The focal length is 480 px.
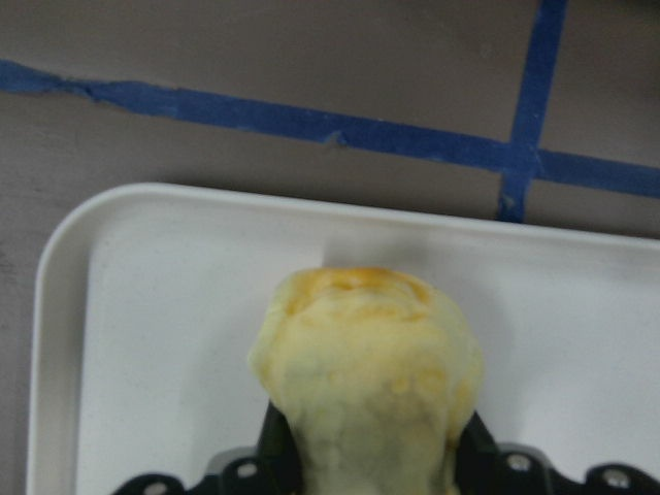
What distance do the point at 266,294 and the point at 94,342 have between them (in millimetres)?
58

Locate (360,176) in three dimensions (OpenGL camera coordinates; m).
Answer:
(0.008, 0.022, -0.154)

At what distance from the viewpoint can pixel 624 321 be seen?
162mm

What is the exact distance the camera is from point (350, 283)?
0.441ft

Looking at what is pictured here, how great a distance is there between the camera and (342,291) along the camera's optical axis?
5.21 inches

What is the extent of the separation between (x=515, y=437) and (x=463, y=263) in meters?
0.064

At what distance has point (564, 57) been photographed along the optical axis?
0.153 m

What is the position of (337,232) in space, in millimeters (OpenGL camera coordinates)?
(0, 4, -153)

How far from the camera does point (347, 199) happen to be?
155 millimetres

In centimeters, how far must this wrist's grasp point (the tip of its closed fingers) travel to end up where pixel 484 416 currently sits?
4.0

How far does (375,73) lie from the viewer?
15.1 centimetres

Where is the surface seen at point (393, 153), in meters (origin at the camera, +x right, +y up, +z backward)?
(0.018, 0.029, -0.154)

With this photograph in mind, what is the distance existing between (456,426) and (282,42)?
4.86 inches

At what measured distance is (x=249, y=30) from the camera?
14.8 centimetres

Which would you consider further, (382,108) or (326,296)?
(382,108)

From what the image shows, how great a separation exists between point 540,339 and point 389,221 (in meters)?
0.067

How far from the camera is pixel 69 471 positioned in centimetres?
15.9

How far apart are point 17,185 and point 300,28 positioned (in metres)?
0.102

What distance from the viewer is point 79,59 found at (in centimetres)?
14.7

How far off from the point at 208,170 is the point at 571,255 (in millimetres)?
121

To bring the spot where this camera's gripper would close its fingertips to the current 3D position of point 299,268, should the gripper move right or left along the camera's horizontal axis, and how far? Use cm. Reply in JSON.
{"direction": "left", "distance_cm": 2.3}

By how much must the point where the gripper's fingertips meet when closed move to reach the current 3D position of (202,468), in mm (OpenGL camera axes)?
(-56, -16, -2)
